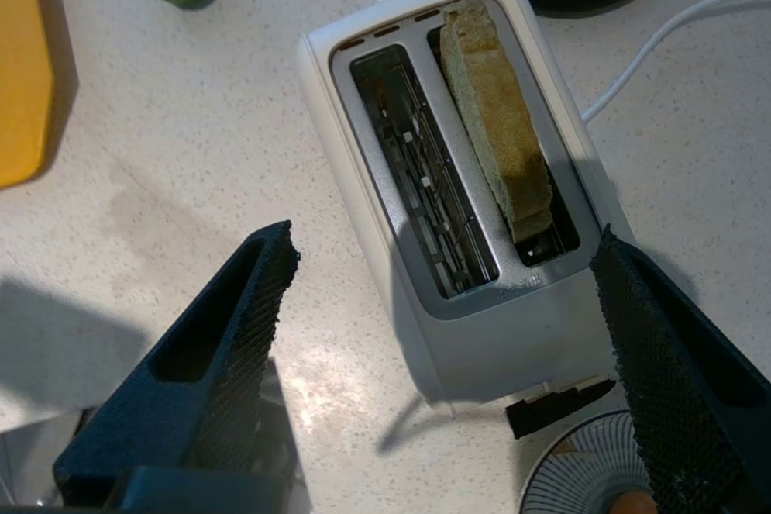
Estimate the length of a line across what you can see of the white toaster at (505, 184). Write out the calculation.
True span ≈ 12.4 cm
Edge pixels: (359, 241), (595, 151)
Span in pixels = √((595 − 359)² + (241 − 151)²) = 253 px
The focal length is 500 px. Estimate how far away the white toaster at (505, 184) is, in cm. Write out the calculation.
Distance = focal length × true span ÷ span in pixels = 500 × 12.4 ÷ 253 = 24.5 cm
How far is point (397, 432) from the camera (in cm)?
39.0
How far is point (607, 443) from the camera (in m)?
0.373
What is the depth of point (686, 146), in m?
0.415
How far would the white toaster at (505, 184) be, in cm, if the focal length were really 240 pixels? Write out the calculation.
Distance = focal length × true span ÷ span in pixels = 240 × 12.4 ÷ 253 = 11.8 cm
